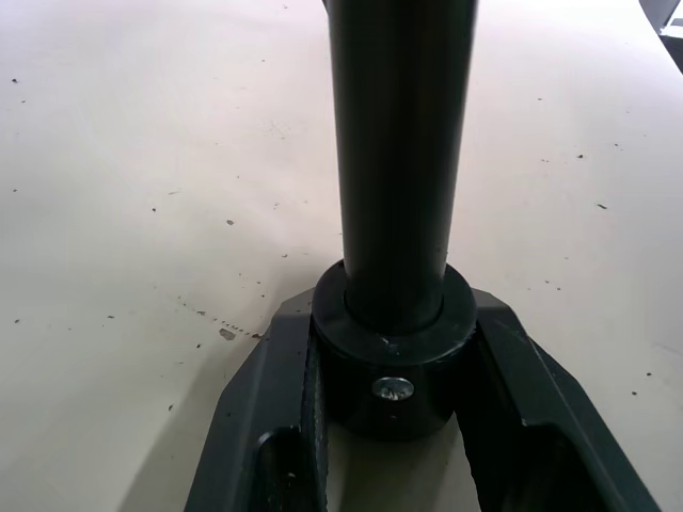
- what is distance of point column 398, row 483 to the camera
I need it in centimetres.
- 8.2 centimetres.
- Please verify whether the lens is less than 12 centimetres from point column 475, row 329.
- Yes.
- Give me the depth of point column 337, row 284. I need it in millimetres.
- 78 millimetres.
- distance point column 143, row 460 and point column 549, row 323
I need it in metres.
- 0.102 metres.
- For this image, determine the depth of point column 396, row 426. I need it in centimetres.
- 7.5 centimetres.
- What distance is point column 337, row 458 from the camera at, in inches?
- 3.3 inches.
